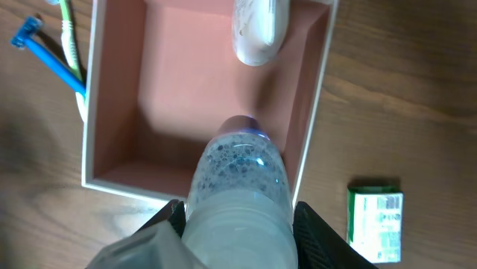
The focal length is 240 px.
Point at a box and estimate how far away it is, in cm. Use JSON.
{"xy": [171, 82], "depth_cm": 28.9}
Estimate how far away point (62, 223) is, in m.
0.33
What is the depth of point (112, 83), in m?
0.23
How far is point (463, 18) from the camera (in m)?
0.26
